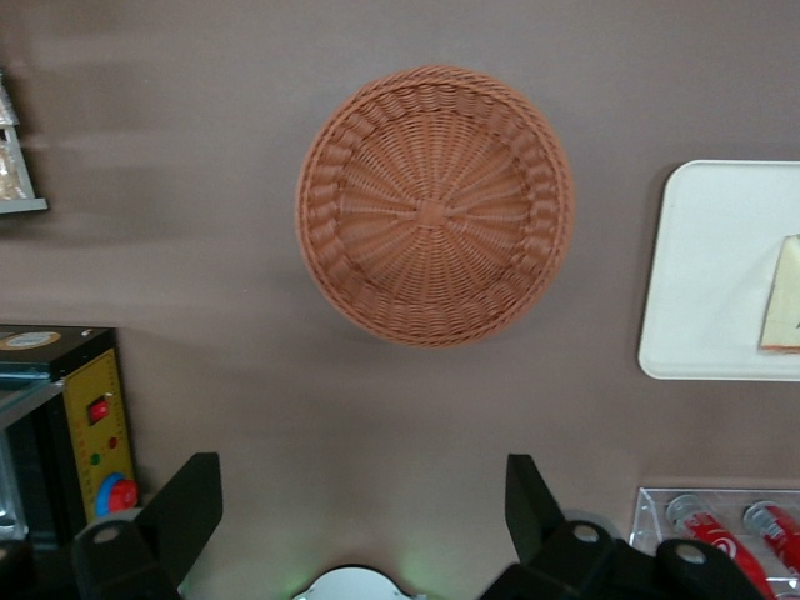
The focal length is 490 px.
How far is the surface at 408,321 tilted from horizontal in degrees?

approx. 51°

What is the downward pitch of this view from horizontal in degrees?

approx. 74°

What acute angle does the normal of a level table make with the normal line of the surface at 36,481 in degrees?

approx. 4°

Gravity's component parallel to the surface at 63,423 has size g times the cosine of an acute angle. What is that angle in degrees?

approx. 13°

